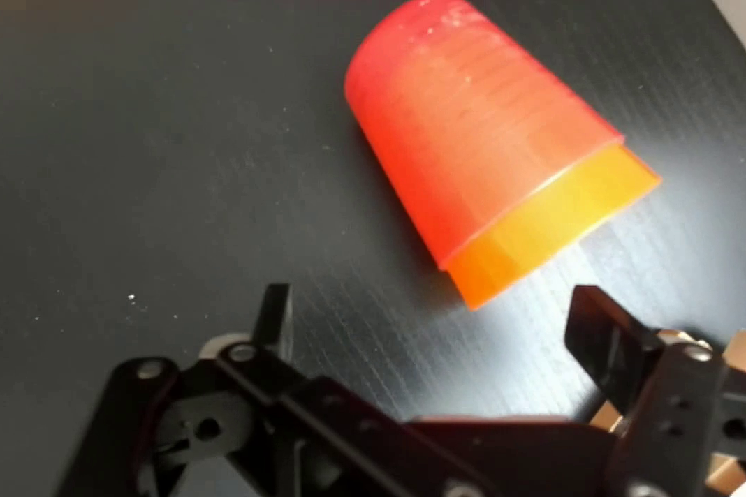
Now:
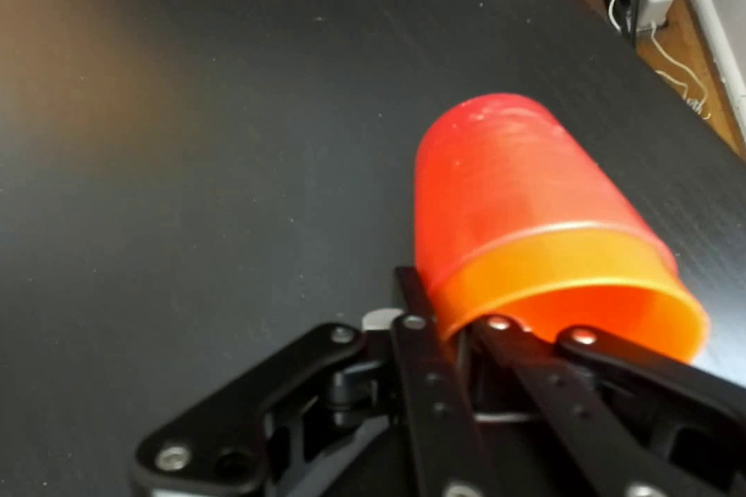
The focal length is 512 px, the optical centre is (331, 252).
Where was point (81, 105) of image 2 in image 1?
out of view
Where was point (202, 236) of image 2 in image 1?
[174, 67]
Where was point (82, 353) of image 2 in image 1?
[57, 193]
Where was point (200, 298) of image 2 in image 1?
[179, 133]
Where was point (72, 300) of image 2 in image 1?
[35, 138]
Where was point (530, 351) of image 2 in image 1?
on the gripper
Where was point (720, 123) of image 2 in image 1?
out of view
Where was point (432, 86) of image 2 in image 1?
out of view
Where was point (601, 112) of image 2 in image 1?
out of view
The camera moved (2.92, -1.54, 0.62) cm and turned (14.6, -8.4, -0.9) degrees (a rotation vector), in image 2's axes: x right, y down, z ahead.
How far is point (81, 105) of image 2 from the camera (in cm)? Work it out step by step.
Match in image 1: out of view, so can't triangulate
Depth ≈ 30.4 cm
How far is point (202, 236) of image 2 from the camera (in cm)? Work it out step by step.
Match in image 1: (174, 67)
Lens distortion: small
Without the rotation = (174, 67) rotated by (-14.6, 8.4, 0.9) degrees = (261, 207)
Shift in x = 261 - 202 = 59 px
Pixels from centre = 261 - 331 = -70 px
Depth = (focal length × move right - pixels from centre × move ahead) / shift = (512 × 2.92 - (-70) × 0.62) / 59 = (1495.04 - (-43.4)) / 59 = 1538.44 / 59 = 26.1 cm
